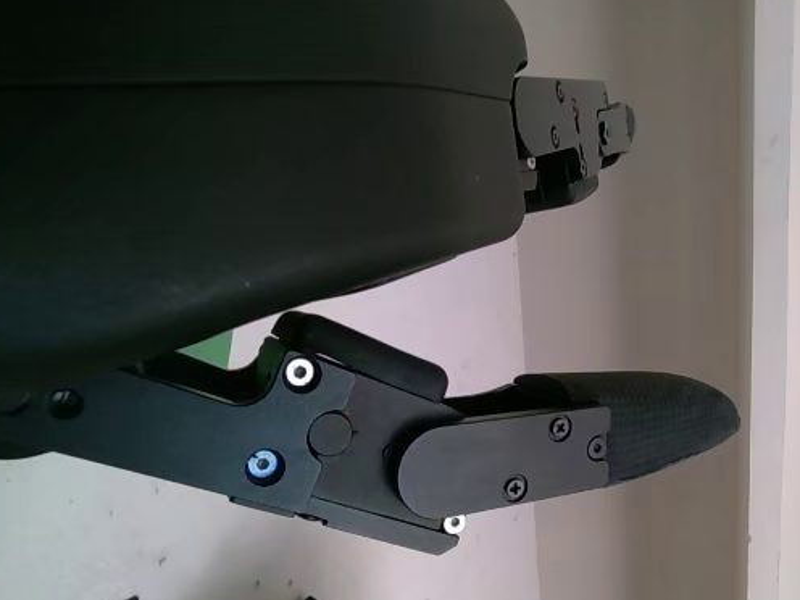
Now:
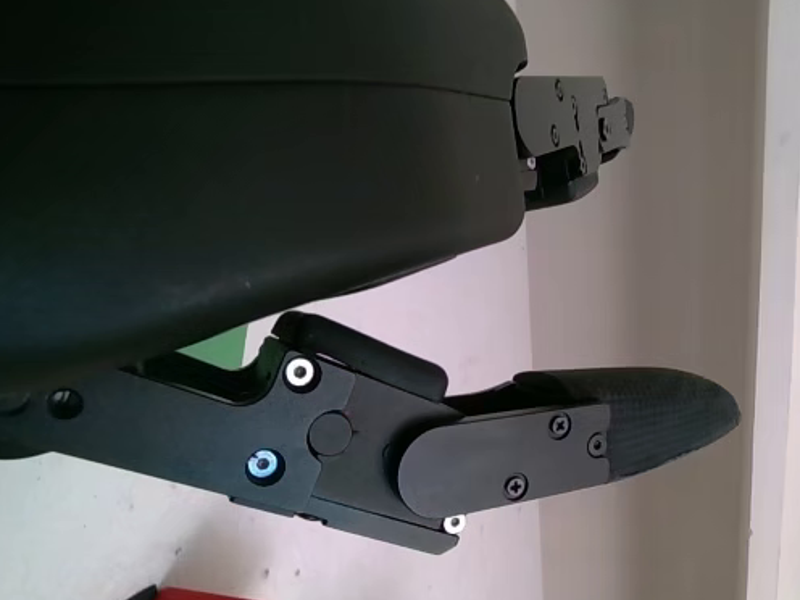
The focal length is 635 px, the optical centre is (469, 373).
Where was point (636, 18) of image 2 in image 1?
[622, 23]
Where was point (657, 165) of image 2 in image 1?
[646, 169]
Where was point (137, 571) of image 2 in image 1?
[119, 581]
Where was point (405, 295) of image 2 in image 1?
[397, 297]
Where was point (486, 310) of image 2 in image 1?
[478, 315]
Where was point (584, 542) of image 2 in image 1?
[580, 553]
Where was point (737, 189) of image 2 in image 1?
[728, 192]
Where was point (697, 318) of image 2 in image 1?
[690, 322]
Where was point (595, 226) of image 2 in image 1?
[586, 231]
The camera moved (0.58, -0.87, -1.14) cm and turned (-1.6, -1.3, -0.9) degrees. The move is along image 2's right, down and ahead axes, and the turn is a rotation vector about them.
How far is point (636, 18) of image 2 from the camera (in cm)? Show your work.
In image 1: (622, 23)
Lens distortion: small
Without the rotation = (622, 23) rotated by (1.6, 1.3, 0.9) degrees = (646, 0)
Shift in y = 0 - 18 = -18 px
Pixels from centre = 0 - 373 = -373 px
Depth = (focal length * move down - pixels from centre * move ahead) / shift = (635 * (-0.87) - (-373) * (-1.14)) / (-18) = (-552.45 - 425.22) / (-18) = -977.67 / (-18) = 54.3 cm
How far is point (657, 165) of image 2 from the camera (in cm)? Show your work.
In image 1: (646, 169)
Lens distortion: small
Without the rotation = (646, 169) rotated by (1.6, 1.3, 0.9) degrees = (667, 151)
Shift in y = 151 - 165 = -14 px
Pixels from centre = 151 - 373 = -222 px
Depth = (focal length * move down - pixels from centre * move ahead) / shift = (635 * (-0.87) - (-222) * (-1.14)) / (-14) = (-552.45 - 253.08) / (-14) = -805.53 / (-14) = 57.5 cm
